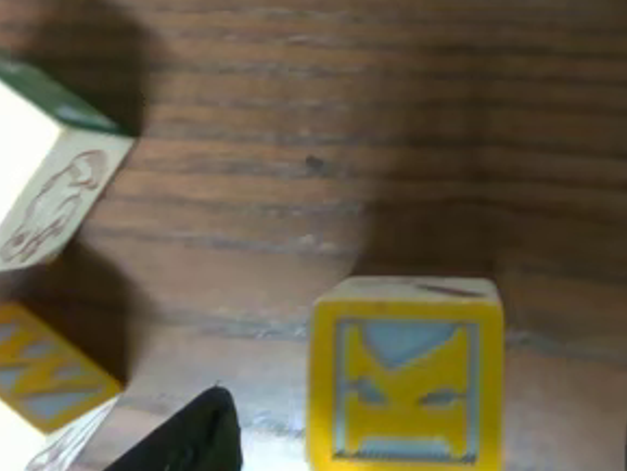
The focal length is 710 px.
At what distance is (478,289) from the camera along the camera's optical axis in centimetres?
12.1

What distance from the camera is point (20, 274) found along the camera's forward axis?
0.514ft

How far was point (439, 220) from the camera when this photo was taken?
0.138m

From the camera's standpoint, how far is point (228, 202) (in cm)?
14.7

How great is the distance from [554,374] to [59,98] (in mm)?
108

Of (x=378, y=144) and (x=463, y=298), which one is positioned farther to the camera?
(x=378, y=144)

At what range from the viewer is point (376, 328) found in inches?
4.34

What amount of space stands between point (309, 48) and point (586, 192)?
0.063 m

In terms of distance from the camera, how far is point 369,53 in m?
0.140

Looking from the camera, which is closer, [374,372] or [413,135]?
[374,372]

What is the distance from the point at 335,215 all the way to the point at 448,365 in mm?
45

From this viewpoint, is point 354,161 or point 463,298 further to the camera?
point 354,161

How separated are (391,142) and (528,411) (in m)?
0.060

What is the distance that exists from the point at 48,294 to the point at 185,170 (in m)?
0.038

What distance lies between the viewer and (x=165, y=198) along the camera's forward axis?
15.0cm

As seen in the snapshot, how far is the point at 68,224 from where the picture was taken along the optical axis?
0.147 m

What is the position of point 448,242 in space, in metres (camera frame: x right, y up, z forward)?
(0.027, -0.001, 0.138)

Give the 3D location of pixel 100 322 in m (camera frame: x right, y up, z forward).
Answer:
(-0.042, -0.017, 0.153)

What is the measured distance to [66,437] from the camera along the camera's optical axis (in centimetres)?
13.7

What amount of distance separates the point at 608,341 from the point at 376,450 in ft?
0.175

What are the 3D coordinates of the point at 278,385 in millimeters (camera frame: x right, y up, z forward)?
(-6, -30, 146)
